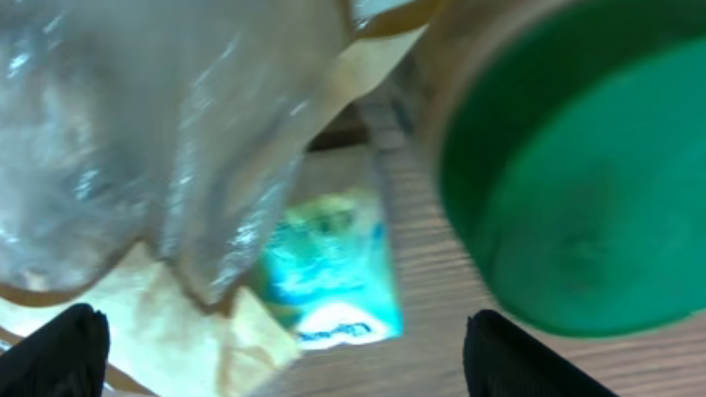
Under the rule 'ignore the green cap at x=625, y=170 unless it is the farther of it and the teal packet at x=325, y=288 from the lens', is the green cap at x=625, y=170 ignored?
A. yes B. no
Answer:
A
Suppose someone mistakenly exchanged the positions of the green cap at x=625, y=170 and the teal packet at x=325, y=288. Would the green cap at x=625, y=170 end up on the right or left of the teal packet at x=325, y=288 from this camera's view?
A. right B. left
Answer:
B
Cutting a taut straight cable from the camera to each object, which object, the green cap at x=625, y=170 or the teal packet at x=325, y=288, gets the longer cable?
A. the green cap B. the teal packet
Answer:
B
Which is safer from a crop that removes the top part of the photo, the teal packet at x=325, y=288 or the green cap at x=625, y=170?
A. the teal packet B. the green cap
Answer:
A
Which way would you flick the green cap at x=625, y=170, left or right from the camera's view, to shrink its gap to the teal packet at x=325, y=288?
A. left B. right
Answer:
A
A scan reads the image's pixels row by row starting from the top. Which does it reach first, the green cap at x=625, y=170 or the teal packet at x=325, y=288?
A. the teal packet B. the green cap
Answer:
B
